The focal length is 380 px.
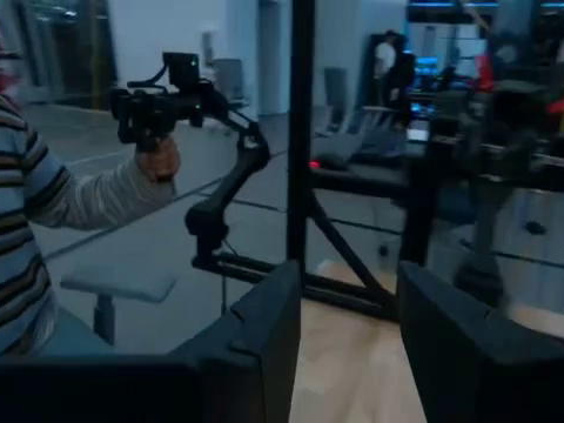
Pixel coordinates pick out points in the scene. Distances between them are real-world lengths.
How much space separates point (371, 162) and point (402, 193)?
0.169 meters

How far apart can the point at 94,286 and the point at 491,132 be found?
866mm

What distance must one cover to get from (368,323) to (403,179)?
0.452 meters

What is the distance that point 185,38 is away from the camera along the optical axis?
4727mm

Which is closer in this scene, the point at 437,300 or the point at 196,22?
the point at 437,300

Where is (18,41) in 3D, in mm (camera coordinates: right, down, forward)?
(-3042, -1966, 4629)

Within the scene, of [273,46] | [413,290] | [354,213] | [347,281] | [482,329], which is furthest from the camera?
[273,46]

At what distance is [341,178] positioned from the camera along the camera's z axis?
3.504 feet

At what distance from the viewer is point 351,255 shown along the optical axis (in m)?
0.751

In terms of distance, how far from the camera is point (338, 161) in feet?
3.647

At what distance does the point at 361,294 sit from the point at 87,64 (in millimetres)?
5150

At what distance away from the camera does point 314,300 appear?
0.839 metres

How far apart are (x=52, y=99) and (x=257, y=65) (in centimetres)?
261.0

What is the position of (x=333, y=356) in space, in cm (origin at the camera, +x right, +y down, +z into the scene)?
(9.3, 26.1, 68.2)

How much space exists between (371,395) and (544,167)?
0.420m

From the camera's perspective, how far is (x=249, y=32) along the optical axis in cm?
506.3

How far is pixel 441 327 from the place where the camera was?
71 millimetres

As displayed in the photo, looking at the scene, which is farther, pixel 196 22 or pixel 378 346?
pixel 196 22

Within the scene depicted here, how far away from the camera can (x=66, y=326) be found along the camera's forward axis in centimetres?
84.9

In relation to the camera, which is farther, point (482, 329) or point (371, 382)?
point (371, 382)

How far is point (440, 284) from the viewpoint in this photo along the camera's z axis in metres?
0.084

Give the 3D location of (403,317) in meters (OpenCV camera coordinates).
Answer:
(0.029, 0.026, 0.090)

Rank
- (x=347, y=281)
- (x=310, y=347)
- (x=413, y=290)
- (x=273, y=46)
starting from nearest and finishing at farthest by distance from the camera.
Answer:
(x=413, y=290), (x=310, y=347), (x=347, y=281), (x=273, y=46)
